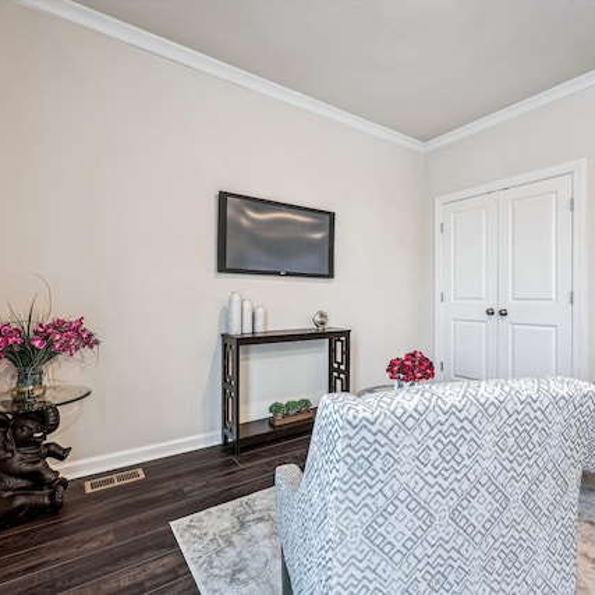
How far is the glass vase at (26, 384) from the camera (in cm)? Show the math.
Opposite edges: (10, 390), (45, 390)
Real size: about 16.9 cm
Size in the image = 45 - 10 = 35 px
Focal length: about 390 px
Depth = focal length * real size / size in the image = 390 * 16.9 / 35 = 188.3 cm
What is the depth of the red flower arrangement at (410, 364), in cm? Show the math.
Opposite edges: (385, 371), (433, 363)
Real size: about 26.2 cm
Size in the image = sqrt((433 - 385)^2 + (371 - 363)^2) = 49 px
Depth = focal length * real size / size in the image = 390 * 26.2 / 49 = 208.5 cm
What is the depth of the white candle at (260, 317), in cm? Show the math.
Opposite edges: (260, 305), (260, 332)
Real size: about 19.8 cm
Size in the image = 332 - 305 = 27 px
Depth = focal length * real size / size in the image = 390 * 19.8 / 27 = 286.0 cm
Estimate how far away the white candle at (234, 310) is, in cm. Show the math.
Opposite edges: (234, 291), (234, 334)
Real size: about 30.1 cm
Size in the image = 334 - 291 = 43 px
Depth = focal length * real size / size in the image = 390 * 30.1 / 43 = 273.0 cm
